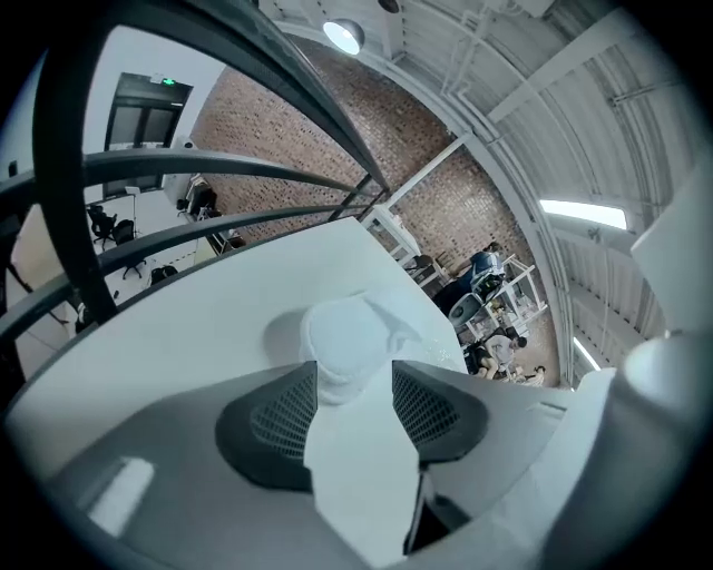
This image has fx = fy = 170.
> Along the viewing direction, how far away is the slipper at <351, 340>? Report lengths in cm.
Around 20 cm.
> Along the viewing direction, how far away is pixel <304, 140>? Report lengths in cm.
Around 223 cm.
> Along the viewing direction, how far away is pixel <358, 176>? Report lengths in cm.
Around 242 cm.
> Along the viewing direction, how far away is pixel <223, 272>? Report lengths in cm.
Around 14 cm.
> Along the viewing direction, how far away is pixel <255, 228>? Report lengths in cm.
Around 300 cm.
